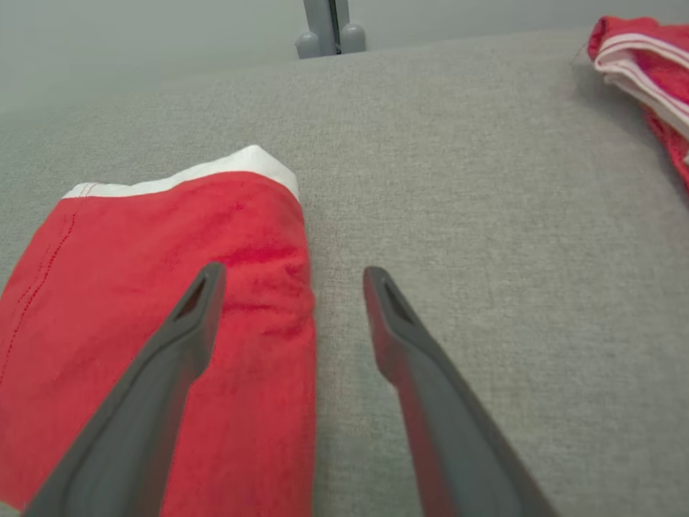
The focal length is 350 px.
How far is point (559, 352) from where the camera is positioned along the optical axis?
160 millimetres

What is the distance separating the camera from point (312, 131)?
0.807ft

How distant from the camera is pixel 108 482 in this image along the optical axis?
50 mm

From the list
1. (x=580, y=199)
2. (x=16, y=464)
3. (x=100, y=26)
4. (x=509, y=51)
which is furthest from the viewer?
(x=100, y=26)

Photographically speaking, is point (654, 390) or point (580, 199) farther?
point (580, 199)

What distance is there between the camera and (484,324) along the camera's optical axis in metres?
0.168

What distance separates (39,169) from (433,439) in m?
0.370

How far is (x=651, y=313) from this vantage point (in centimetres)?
16.5

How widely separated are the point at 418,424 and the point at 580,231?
161mm

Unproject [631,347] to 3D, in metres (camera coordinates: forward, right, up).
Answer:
(0.159, 0.119, -0.037)

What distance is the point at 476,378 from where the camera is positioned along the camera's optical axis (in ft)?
0.517

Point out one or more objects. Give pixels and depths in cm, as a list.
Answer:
- garment [141,322]: 13.6 cm
- striped red cloth [687,94]: 19.8 cm

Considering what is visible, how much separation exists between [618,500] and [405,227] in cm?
13.8

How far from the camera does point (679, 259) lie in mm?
175

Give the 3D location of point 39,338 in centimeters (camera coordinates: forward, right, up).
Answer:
(13.9, -13.6, -3.6)

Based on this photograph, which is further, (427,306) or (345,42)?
(345,42)

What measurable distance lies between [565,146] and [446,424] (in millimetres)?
207

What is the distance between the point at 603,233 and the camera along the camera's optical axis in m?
0.184
